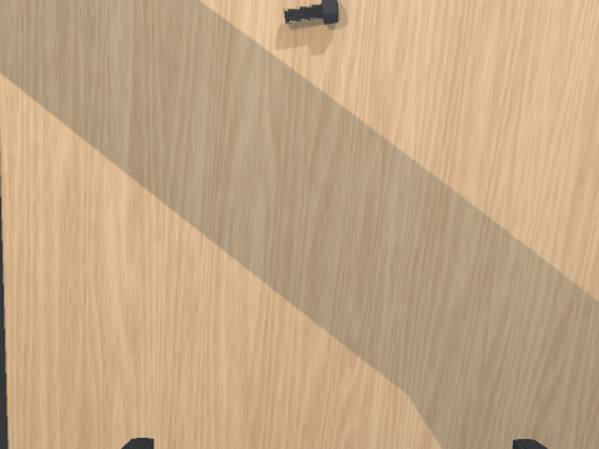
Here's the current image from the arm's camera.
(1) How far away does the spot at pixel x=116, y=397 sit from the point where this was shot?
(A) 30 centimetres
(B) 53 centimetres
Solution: A
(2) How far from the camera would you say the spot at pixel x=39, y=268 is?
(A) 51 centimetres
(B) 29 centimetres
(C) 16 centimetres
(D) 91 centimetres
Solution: B
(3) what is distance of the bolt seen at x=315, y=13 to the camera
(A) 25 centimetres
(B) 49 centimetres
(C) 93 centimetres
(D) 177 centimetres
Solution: A
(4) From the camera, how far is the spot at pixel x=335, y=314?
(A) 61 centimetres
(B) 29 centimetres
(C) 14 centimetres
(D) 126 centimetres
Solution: B
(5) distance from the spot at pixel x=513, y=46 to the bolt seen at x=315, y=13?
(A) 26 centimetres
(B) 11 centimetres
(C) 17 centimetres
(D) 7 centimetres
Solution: B
